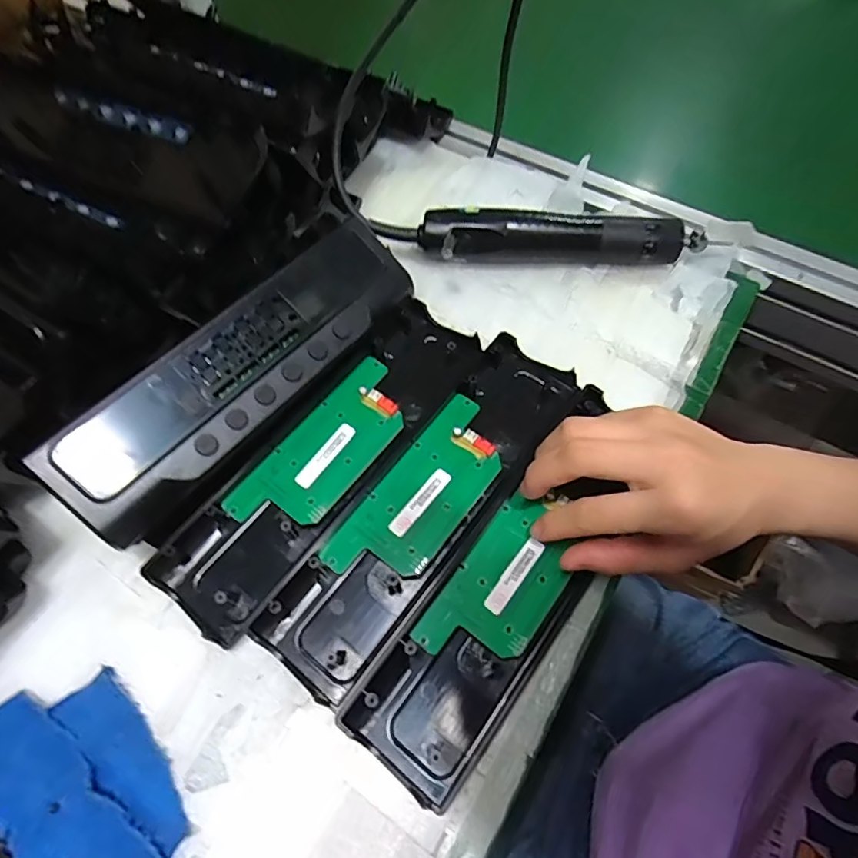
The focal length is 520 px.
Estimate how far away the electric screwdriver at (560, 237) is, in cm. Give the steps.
Opposite edges: (417, 234), (707, 241)
Physical span across the view ≈ 22.1 cm
Span in the image = √((707 - 417)² + (241 - 234)²) = 290 px
Distance = focal length · physical span / span in the image = 520 · 22.1 / 290 = 39.6 cm
